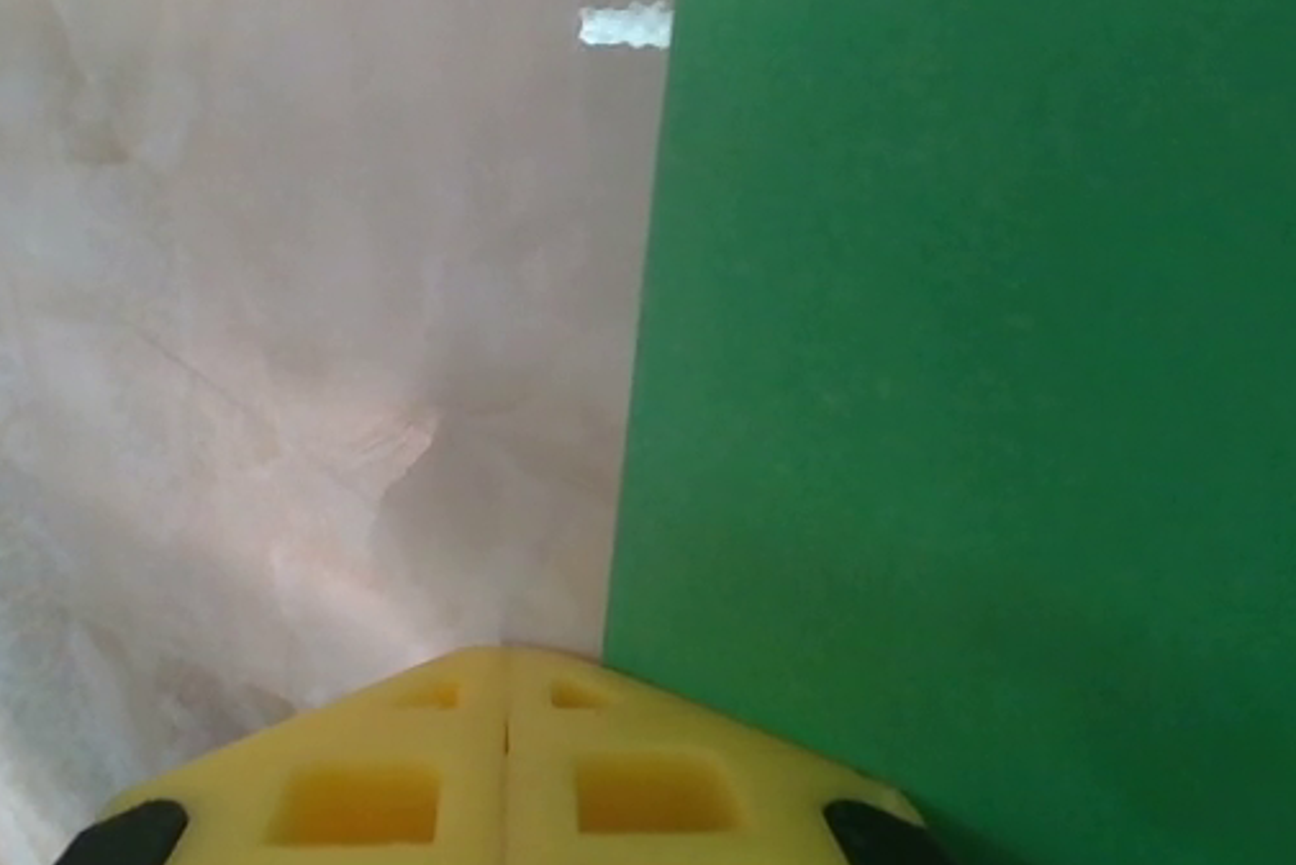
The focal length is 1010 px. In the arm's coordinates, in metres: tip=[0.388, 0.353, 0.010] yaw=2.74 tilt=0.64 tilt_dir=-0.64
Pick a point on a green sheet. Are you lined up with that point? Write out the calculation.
Green sheet: at (976, 509)
Going straight down, the gripper lands at: (513, 689)
Offset right in the picture ~ 0.036 m
Offset up in the picture ~ 0.030 m
Picture right, in the arm's axes = (cos(yaw), sin(yaw)) = (cos(2.74), sin(2.74)) = (-0.920, 0.391)
Picture up, in the arm's axes = (-sin(yaw), cos(yaw)) = (-0.391, -0.920)
Move = offset right * picture right + offset up * picture up = 0.036 * (-0.920, 0.391) + 0.030 * (-0.391, -0.920) = (-0.045, -0.014) m
Goal = tip + move = (0.388, 0.353) + (-0.045, -0.014) = (0.343, 0.339) m
Length of the move = sqrt((-0.045)**2 + (-0.014)**2) = 0.047 m
Lined up (within 0.02 m)? 0.047 >= 0.02, so no
